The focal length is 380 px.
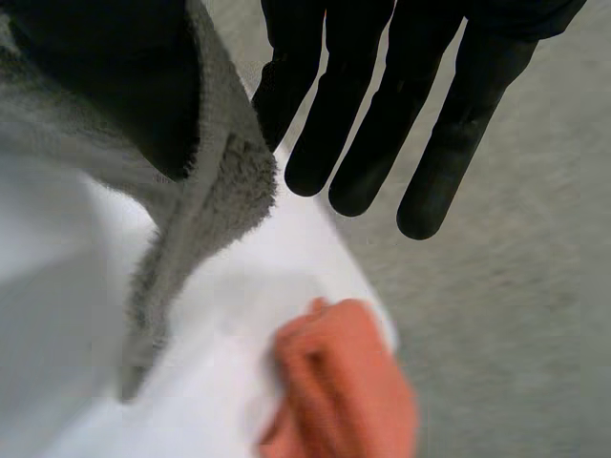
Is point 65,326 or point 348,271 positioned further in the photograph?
point 348,271

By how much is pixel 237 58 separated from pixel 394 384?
0.588 m

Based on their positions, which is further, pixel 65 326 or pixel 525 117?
pixel 525 117

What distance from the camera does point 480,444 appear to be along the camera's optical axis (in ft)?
2.363

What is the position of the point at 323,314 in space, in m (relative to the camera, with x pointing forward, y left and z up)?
(0.365, -0.020, -0.086)

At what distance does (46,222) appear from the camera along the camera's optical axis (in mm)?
237

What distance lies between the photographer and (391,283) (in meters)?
0.691

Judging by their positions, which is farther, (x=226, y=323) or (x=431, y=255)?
(x=431, y=255)

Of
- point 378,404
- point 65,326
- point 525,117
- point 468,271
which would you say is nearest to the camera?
point 65,326

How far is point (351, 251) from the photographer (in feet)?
2.200

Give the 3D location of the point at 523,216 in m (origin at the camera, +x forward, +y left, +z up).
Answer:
(0.588, -0.349, 0.015)

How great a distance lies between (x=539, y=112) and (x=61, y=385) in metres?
0.639

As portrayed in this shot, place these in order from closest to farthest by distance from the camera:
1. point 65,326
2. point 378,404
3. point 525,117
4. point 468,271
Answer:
1. point 65,326
2. point 378,404
3. point 525,117
4. point 468,271

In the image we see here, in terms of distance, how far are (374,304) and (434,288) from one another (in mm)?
117

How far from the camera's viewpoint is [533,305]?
61.9 cm

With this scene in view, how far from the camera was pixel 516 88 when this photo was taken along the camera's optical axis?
545 millimetres

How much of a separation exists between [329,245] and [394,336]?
0.254 m

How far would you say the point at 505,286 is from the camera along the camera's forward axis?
62.6 centimetres

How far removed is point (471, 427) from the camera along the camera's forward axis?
718 millimetres

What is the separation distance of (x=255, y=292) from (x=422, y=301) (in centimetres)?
40.9

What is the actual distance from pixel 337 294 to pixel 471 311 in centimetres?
28.4

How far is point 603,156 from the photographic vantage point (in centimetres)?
53.3

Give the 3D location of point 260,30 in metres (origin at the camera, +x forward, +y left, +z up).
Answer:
(0.645, 0.072, 0.338)
